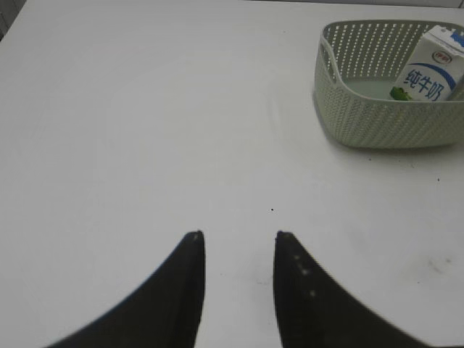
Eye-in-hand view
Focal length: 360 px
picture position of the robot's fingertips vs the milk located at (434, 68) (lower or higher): Lower.
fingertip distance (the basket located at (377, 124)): 29.5 centimetres.
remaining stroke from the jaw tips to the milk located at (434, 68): 30.9 centimetres.
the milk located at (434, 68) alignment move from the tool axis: 21.8 centimetres right, then 3.0 centimetres up.
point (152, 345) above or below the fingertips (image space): Below.
